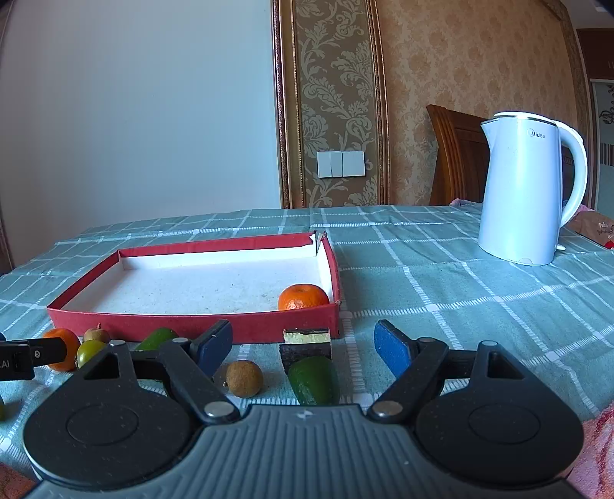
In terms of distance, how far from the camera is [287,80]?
80.5 cm

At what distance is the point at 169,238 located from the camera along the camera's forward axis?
55.2 cm

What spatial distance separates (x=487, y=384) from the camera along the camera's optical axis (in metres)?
0.057

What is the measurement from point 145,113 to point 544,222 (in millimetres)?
1113

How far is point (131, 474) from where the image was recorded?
0.032m

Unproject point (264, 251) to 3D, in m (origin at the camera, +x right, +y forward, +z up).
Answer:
(-0.054, 0.399, 0.006)

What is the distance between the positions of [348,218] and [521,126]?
39.9 centimetres

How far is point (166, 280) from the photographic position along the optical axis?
0.351m

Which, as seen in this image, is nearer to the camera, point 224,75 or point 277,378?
point 277,378

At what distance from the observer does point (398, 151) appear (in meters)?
1.047

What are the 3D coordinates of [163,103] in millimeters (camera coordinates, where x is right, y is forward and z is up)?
(-474, 793, 517)

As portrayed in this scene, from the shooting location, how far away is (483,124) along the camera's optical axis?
36.4 centimetres

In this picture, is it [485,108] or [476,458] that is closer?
[476,458]

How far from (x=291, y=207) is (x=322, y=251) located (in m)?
0.585

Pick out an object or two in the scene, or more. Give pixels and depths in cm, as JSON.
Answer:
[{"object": "green avocado-like fruit", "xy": [314, 380], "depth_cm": 16.1}, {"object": "white electric kettle", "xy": [528, 188], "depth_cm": 32.2}, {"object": "brown round fruit", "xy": [244, 378], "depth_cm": 17.3}]

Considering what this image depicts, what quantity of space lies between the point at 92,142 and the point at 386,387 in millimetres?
1130

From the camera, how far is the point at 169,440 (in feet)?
0.141

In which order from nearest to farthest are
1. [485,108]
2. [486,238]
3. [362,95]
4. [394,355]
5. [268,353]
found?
1. [394,355]
2. [268,353]
3. [486,238]
4. [362,95]
5. [485,108]
